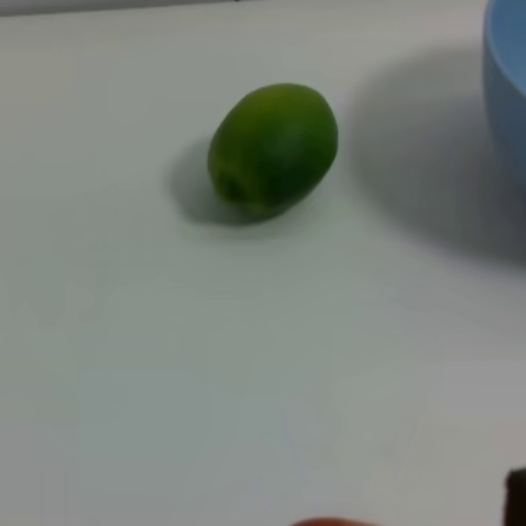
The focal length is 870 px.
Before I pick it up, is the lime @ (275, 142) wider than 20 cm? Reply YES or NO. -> NO.
